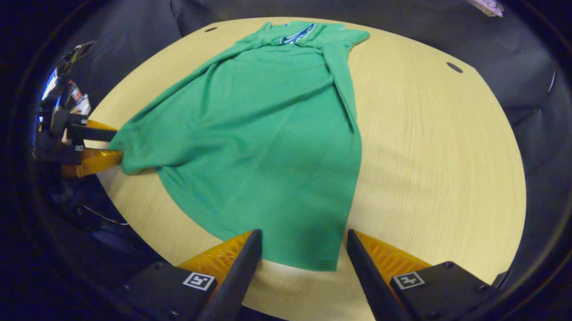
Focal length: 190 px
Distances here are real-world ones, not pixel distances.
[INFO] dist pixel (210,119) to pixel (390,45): 17.8 inches.
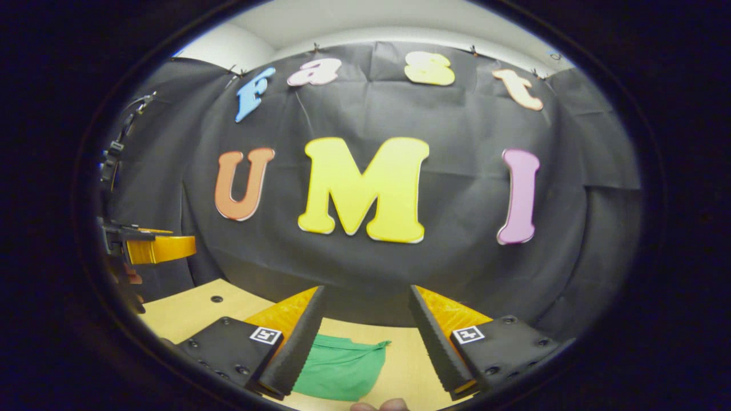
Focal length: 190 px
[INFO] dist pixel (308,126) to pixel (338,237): 15.9 inches.
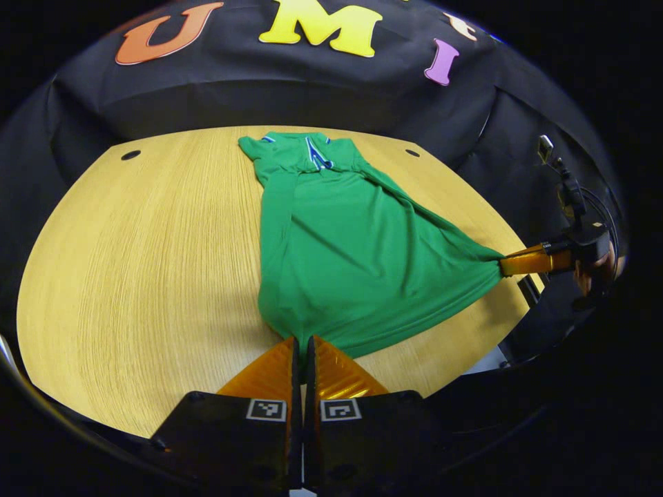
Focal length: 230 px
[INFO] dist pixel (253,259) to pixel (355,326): 5.2 inches.
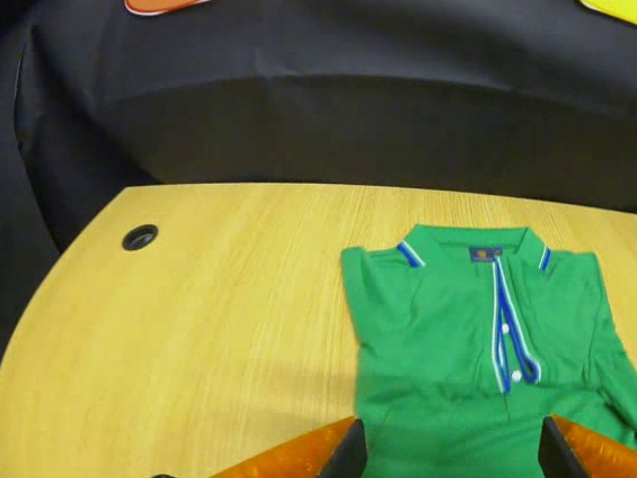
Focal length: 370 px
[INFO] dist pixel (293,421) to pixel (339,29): 17.0 inches.
